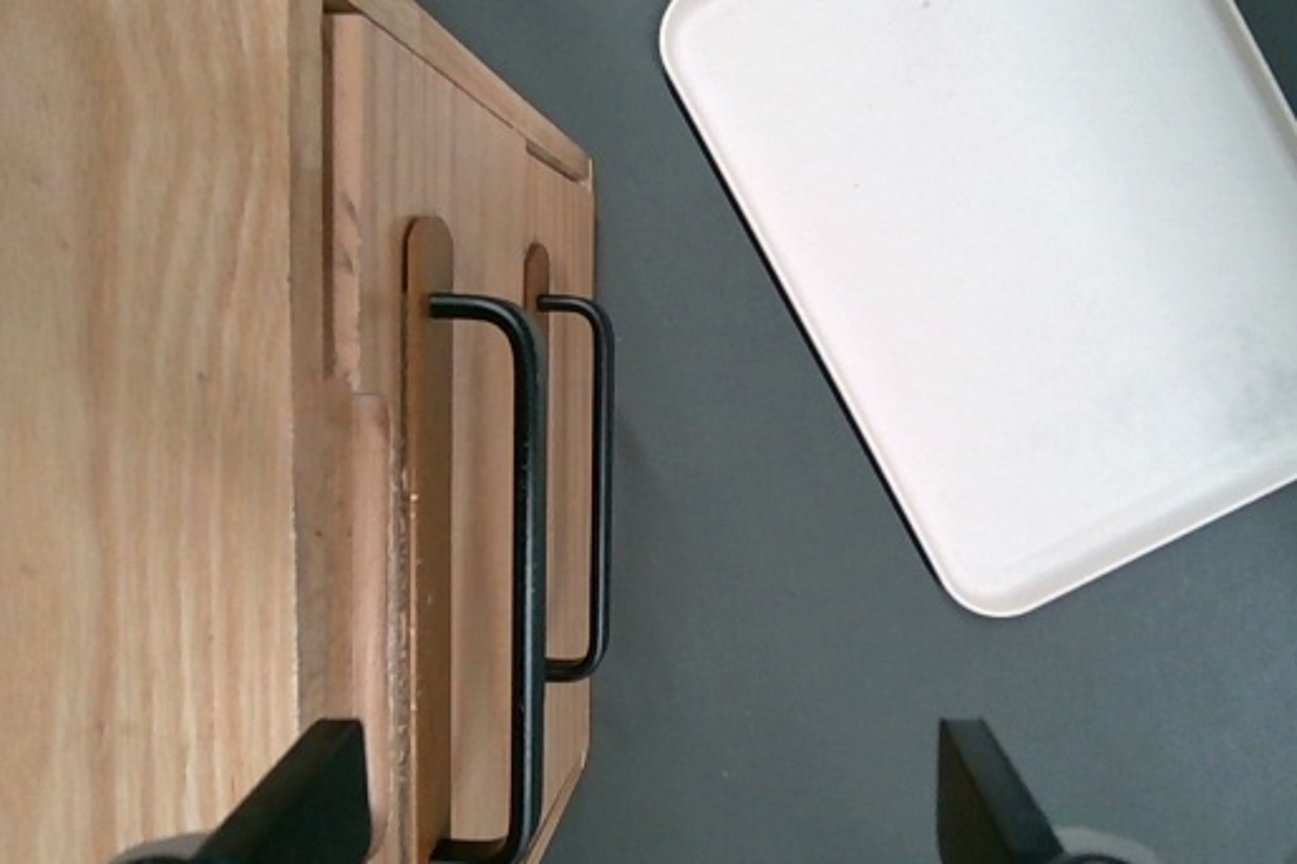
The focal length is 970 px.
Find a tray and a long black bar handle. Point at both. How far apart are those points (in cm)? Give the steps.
Tray: pixel (983, 99), depth ≈ 51.0 cm
Long black bar handle: pixel (457, 857), depth ≈ 27.6 cm
Gap in the image plane ≈ 36.3 cm
Depth gap = 51.0 - 27.6 = 23.4 cm
Total distance = sqrt(gap in the image plane^2 + depth gap^2) = sqrt(36.3^2 + 23.4^2) = 43.2 cm
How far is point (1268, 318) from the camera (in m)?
0.505
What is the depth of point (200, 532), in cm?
21.7
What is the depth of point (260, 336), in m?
0.212
